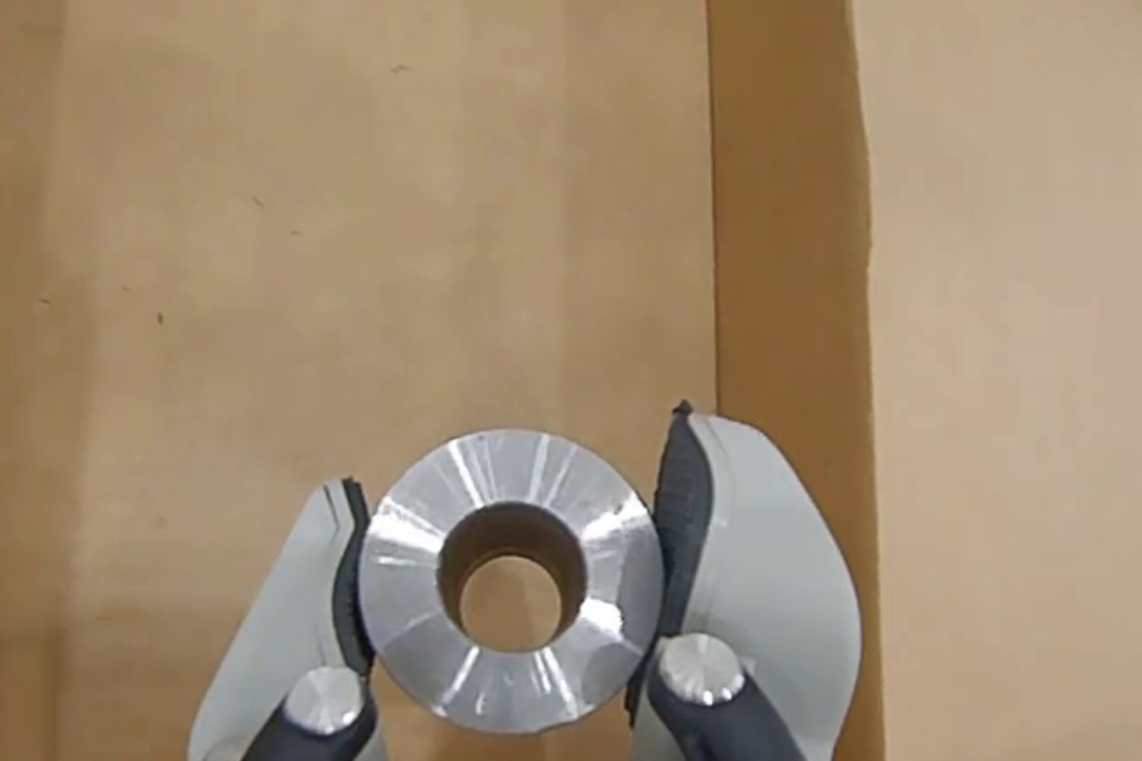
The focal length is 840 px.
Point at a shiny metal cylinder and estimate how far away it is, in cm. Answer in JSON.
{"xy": [490, 483], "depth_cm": 11.3}
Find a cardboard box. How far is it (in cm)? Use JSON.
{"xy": [341, 34], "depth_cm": 23.6}
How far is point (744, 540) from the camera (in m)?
0.102
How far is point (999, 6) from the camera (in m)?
0.228
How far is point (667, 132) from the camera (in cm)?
25.0
